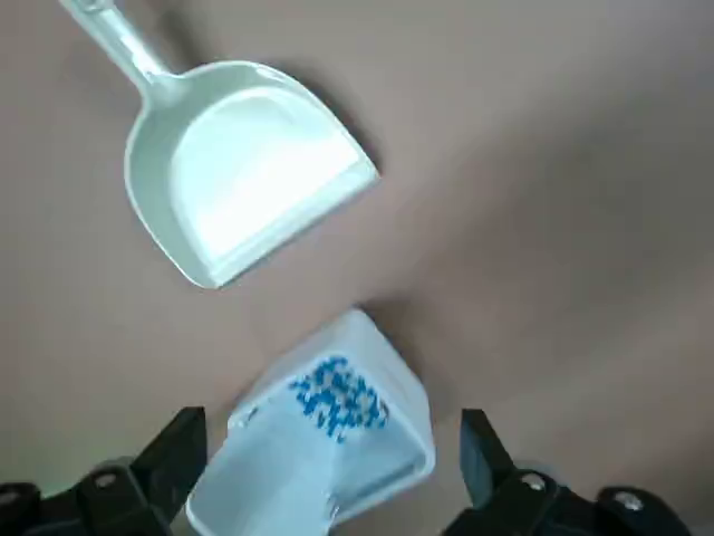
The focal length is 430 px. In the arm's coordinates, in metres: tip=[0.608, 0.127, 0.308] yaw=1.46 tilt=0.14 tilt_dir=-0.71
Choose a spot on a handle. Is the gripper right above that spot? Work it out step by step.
Handle: pixel (103, 21)
Where the gripper would land: (379, 250)
Error right in the picture ≈ -0.226 m
Error up in the picture ≈ 0.206 m
Picture right, in the arm's axes = (cos(yaw), sin(yaw)) = (cos(1.46), sin(1.46)) = (0.111, 0.994)
Picture up, in the arm's axes = (-sin(yaw), cos(yaw)) = (-0.994, 0.111)
Move = error right · picture right + error up · picture up = -0.226 · (0.111, 0.994) + 0.206 · (-0.994, 0.111) = (-0.230, -0.202) m
New position = tip + move = (0.608, 0.127) + (-0.230, -0.202) = (0.378, -0.075) m
Distance to move = √((-0.230)² + (-0.202)²) = 0.306 m
Lined up (within 0.02 m)? 0.306 ≥ 0.02, so no
